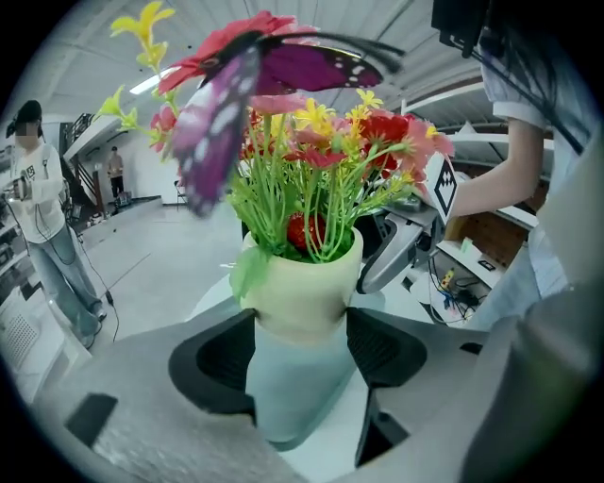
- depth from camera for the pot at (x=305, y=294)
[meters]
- 0.073 m
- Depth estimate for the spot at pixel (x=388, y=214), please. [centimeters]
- 16.1 cm
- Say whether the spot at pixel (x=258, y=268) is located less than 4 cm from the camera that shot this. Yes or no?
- no
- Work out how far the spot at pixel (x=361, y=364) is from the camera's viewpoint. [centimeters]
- 6.4 cm
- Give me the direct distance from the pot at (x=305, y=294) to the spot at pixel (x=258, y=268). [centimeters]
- 2.9 cm
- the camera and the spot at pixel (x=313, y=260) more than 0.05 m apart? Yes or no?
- yes
